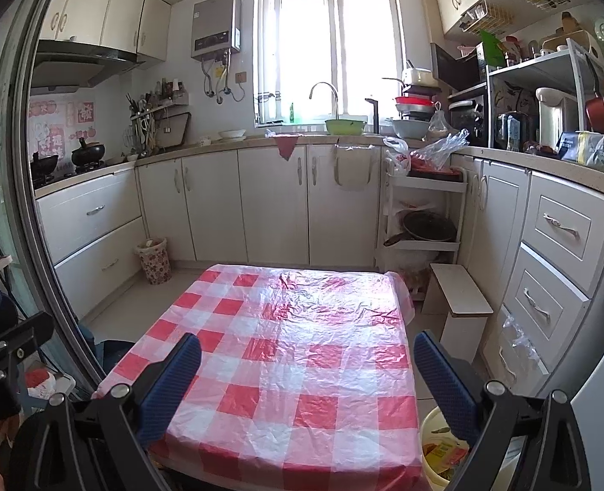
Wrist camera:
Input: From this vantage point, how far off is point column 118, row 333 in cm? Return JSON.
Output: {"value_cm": 105.0}
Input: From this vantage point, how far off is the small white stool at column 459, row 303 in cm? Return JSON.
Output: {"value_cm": 78.7}
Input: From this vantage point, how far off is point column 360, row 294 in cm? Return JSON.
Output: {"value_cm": 58.2}
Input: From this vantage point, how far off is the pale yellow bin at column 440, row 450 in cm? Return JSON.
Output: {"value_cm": 44.4}
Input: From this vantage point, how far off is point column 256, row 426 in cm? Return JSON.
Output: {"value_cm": 28.0}
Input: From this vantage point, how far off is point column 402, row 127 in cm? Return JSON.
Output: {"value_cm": 118.8}
